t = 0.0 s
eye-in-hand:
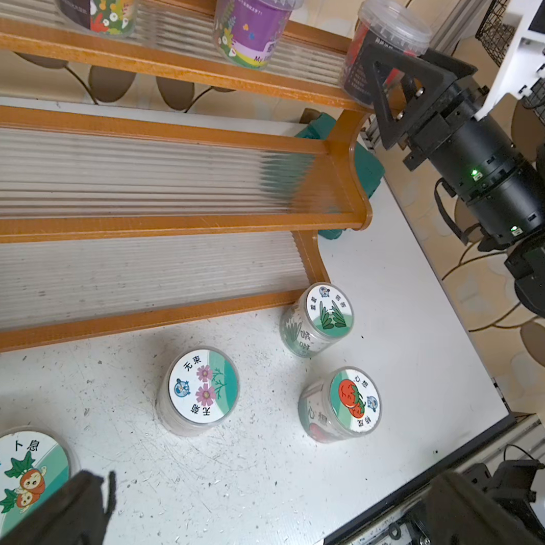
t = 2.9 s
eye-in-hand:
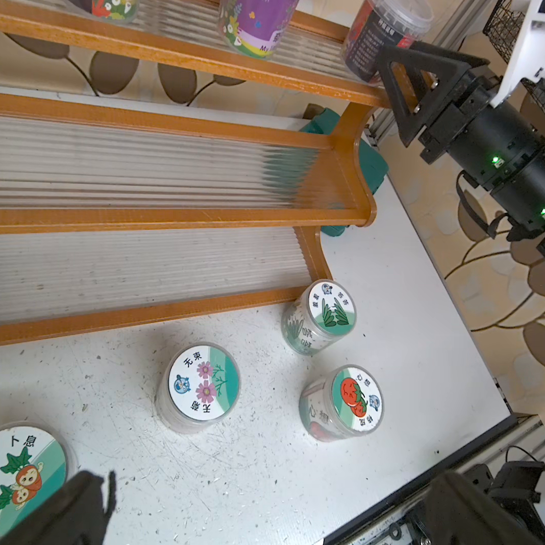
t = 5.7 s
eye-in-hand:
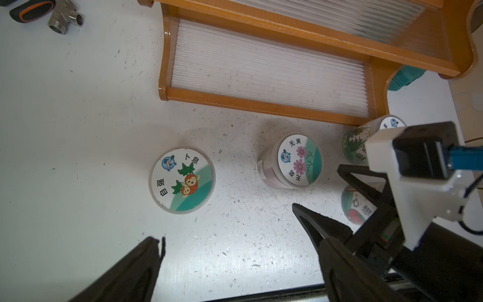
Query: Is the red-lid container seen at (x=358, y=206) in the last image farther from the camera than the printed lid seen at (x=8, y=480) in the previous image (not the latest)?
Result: yes
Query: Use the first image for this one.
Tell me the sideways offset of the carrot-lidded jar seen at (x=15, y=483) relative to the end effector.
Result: 21 cm left
